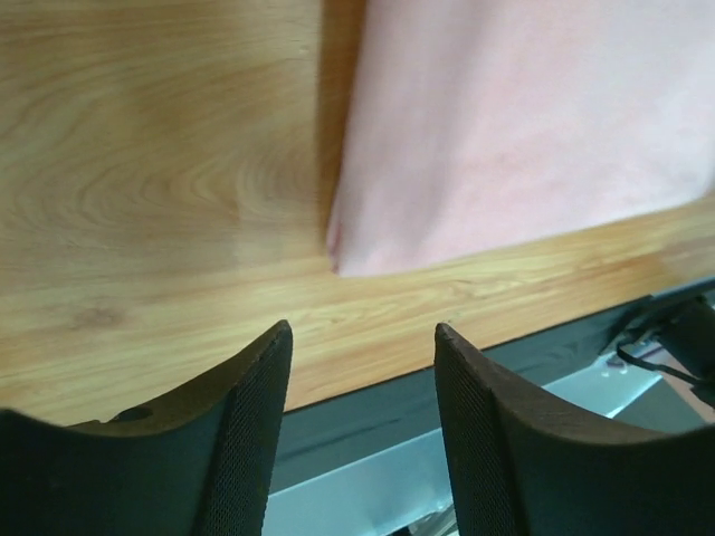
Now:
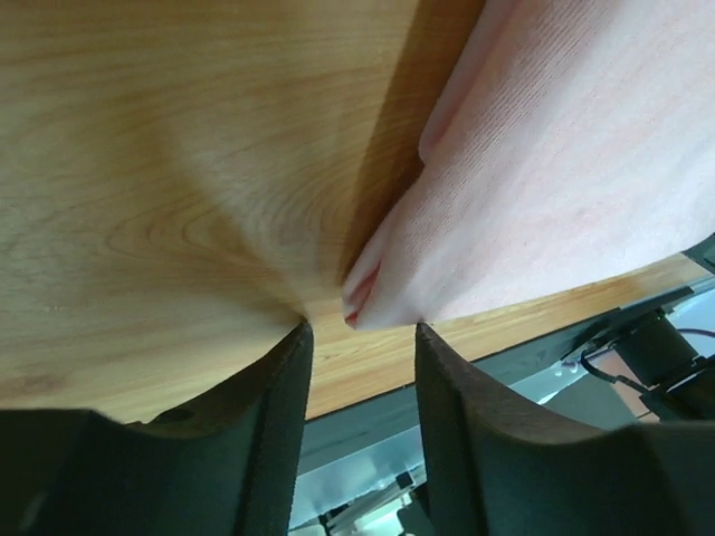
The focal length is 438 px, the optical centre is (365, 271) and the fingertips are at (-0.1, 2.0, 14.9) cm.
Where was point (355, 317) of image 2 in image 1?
[338, 264]
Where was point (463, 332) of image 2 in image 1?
[467, 307]
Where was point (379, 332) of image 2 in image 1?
[375, 293]
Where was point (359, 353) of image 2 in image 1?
[364, 320]
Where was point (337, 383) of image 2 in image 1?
[350, 355]
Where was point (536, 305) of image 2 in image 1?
[541, 281]
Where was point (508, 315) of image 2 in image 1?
[512, 291]
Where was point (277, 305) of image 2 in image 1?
[276, 257]
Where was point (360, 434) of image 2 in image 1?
[391, 422]
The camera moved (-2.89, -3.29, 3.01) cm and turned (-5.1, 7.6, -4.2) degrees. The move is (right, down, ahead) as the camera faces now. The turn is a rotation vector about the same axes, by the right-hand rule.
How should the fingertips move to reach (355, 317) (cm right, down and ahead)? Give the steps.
Match in image 1: (338, 264)
Lens distortion: small
Corrected for the turn = (338, 264) rotated by (5.1, -7.6, 4.2) degrees = (281, 220)
Disparity in y = 220 - 317 = -97 px
Pixels from centre = 220 - 271 = -51 px
Depth = (focal length × move down - pixels from centre × move ahead) / disparity = (438 × (-3.29) - (-51) × 3.01) / (-97) = (-1441.02 - (-153.51)) / (-97) = -1287.51 / (-97) = 13.3 cm
Right of the camera = (x - centre x) × depth / focal length = (355 - 365) × 13.3 / 438 = -0.3 cm
Down from the camera = (y - centre y) × depth / focal length = (317 - 271) × 13.3 / 438 = 1.4 cm
Offset = (right, down, depth) - fingertips = (-0.3, 1.4, 13.3) - (-0.1, 2.0, 14.9) = (-0.2, -0.6, -1.6) cm
Between the fingers? maybe
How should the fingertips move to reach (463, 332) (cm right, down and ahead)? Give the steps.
Match in image 1: (467, 307)
Lens distortion: small
Corrected for the turn = (467, 307) rotated by (5.1, -7.6, 4.2) degrees = (406, 273)
Disparity in y = 273 - 332 = -59 px
Pixels from centre = 273 - 271 = 2 px
Depth = (focal length × move down - pixels from centre × move ahead) / disparity = (438 × (-3.29) - 2 × 3.01) / (-59) = (-1441.02 - 6.02) / (-59) = -1447.04 / (-59) = 24.5 cm
Right of the camera = (x - centre x) × depth / focal length = (463 - 365) × 24.5 / 438 = 5.5 cm
Down from the camera = (y - centre y) × depth / focal length = (332 - 271) × 24.5 / 438 = 3.4 cm
Offset = (right, down, depth) - fingertips = (5.5, 3.4, 24.5) - (-0.1, 2.0, 14.9) = (5.6, 1.4, 9.6) cm
Between the fingers? no
